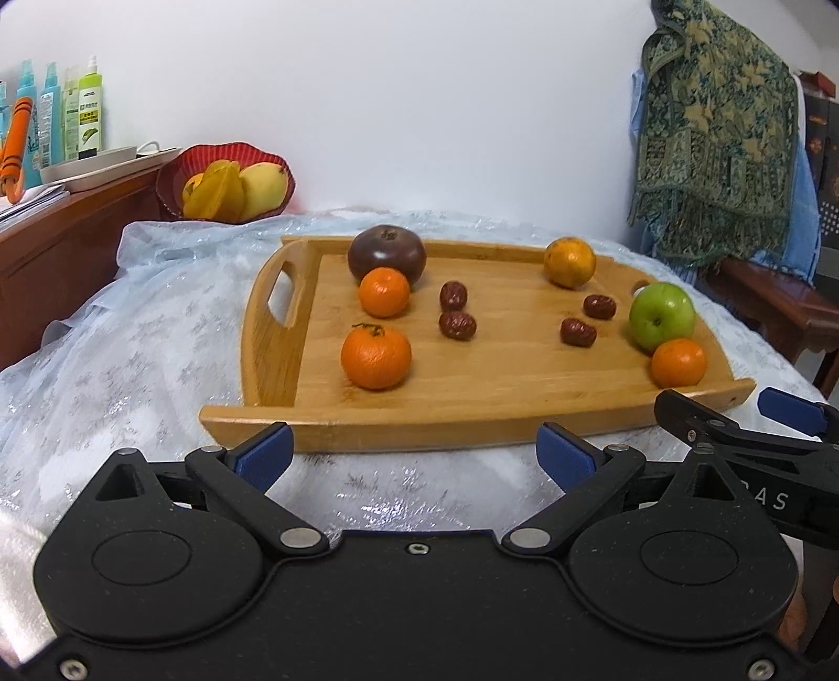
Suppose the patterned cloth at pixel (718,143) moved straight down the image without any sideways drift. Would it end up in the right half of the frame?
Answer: yes
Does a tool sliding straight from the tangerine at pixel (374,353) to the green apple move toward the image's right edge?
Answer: yes
